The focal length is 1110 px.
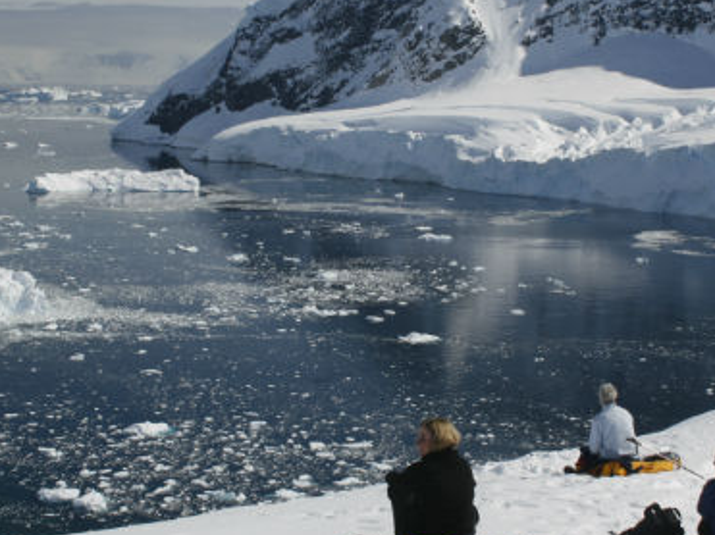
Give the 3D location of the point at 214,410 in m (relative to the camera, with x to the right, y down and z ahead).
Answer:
(-1.92, 1.94, 14.99)

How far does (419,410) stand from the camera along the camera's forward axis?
15.3m

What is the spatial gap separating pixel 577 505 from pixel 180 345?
36.9ft

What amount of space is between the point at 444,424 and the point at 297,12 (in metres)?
69.9

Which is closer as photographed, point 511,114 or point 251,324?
point 251,324

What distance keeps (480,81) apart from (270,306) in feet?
135

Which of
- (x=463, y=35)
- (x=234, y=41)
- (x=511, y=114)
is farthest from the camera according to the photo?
(x=234, y=41)

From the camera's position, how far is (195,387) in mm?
16075

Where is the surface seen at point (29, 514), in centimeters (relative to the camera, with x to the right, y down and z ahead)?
(-336, 254, 1141)

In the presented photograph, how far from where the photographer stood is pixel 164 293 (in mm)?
22930

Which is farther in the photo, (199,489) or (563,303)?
(563,303)

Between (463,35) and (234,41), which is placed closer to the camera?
(463,35)

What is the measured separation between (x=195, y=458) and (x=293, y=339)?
6.38m

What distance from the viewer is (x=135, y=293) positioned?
2271cm

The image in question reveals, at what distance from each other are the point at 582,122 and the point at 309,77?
79.8 feet

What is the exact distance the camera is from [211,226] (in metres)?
34.0

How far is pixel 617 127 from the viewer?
46461 mm

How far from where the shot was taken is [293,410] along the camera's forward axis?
15156 mm

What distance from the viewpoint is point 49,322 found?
19784 mm

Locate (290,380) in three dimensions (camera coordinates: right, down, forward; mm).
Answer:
(-1014, 1695, 16709)

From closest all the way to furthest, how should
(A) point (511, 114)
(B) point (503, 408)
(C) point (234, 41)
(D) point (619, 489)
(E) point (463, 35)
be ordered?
(D) point (619, 489)
(B) point (503, 408)
(A) point (511, 114)
(E) point (463, 35)
(C) point (234, 41)

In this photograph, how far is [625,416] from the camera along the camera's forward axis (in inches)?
385

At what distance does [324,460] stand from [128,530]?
461 cm
